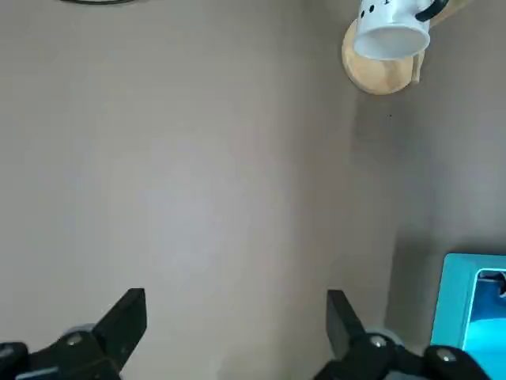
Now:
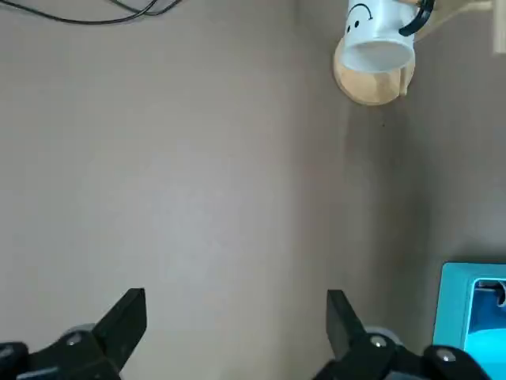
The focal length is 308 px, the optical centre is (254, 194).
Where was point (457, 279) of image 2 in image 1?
[459, 269]
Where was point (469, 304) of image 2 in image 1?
[471, 295]
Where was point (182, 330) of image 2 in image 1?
[184, 318]
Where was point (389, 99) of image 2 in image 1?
[398, 87]
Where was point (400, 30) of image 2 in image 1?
[417, 15]
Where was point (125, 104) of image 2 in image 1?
[128, 89]
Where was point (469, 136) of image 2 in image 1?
[476, 127]
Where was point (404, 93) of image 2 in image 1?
[416, 80]
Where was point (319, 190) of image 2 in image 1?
[324, 180]
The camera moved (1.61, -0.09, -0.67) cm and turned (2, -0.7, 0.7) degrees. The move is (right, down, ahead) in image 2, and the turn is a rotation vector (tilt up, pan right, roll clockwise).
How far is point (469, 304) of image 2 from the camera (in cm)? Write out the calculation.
Match in image 1: (471, 295)
Lens distortion: small
With the camera's turn undone = (471, 295) rotated by (-2, 0.7, -0.7) degrees = (481, 305)
Parallax in x = 481 − 469 = 12 px
Pixels from centre = 481 − 254 = 227 px
Depth = (focal length × move right − pixels from centre × move ahead) ÷ parallax = (308 × 1.61 − 227 × (-0.67)) ÷ 12 = (495.88 − (-152.09)) ÷ 12 = 647.97 ÷ 12 = 54.0 cm
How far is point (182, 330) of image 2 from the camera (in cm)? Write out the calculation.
Match in image 1: (184, 318)
Lens distortion: small
With the camera's turn undone = (184, 318) rotated by (-2, 0.7, -0.7) degrees = (189, 331)
Parallax in x = 189 − 182 = 7 px, too small to triangulate
Depth by eye ≈ 64.5 cm
